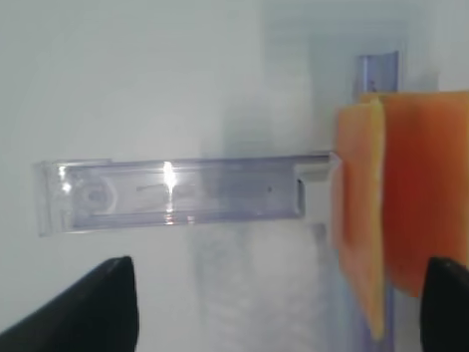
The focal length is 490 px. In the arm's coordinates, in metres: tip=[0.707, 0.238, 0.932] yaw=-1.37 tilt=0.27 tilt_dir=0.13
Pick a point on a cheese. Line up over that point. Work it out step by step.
Cheese: pixel (429, 186)
Where the gripper would land: (270, 186)
Offset right in the picture ≈ 0.061 m
Offset up in the picture ≈ 0.011 m
Picture right, in the arm's axes = (cos(yaw), sin(yaw)) = (cos(-1.37), sin(-1.37)) = (0.199, -0.980)
Picture up, in the arm's axes = (-sin(yaw), cos(yaw)) = (0.980, 0.199)
Move = offset right · picture right + offset up · picture up = 0.061 · (0.199, -0.980) + 0.011 · (0.980, 0.199) = (0.023, -0.058) m
Target = tip + move = (0.707, 0.238) + (0.023, -0.058) = (0.730, 0.180) m
Distance to move = √(0.023² + (-0.058)²) = 0.062 m
Lined up to begin with (within 0.02 m)? 0.062 ≥ 0.02, so no
